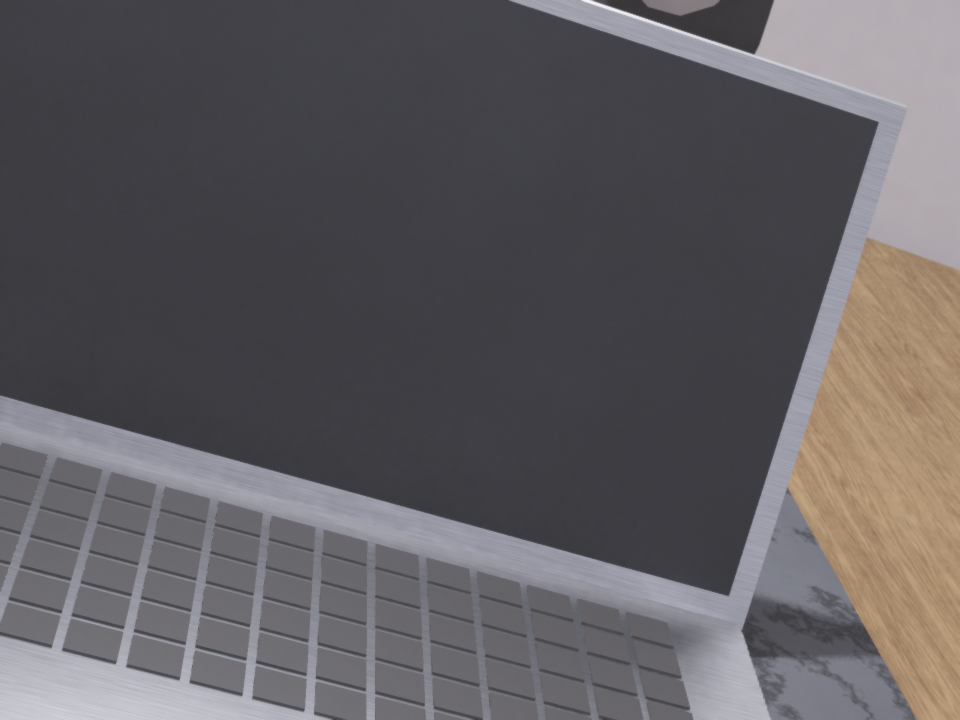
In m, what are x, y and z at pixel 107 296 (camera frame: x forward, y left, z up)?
(0.653, 0.129, 0.022)

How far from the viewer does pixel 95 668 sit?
1.779 ft

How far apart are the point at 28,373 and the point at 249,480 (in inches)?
3.36

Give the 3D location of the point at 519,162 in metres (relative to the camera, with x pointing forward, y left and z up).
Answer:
(0.670, -0.014, 0.070)

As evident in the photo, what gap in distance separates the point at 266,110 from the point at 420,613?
182mm

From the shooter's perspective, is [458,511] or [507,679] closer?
[507,679]

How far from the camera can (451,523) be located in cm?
68.1

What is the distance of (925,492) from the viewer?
3030 mm

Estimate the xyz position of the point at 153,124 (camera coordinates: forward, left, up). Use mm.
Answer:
(649, 113, 81)

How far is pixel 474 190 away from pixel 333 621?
164 millimetres

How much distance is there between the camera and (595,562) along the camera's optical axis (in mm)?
691

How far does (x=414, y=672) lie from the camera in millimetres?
595

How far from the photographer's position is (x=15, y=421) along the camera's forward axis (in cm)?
65.4

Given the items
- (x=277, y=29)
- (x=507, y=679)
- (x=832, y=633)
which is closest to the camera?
(x=507, y=679)

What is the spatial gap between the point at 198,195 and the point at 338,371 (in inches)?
3.11

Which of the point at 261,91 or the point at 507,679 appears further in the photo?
the point at 261,91

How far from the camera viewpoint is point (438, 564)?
664mm

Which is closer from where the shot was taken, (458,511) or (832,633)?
(458,511)

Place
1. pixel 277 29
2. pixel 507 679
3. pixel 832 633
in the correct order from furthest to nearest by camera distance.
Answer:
pixel 832 633 > pixel 277 29 > pixel 507 679

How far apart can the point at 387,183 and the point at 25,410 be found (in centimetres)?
14.9

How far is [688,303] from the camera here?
68.5 cm

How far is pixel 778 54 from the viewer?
4233mm

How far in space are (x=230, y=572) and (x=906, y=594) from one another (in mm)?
2164
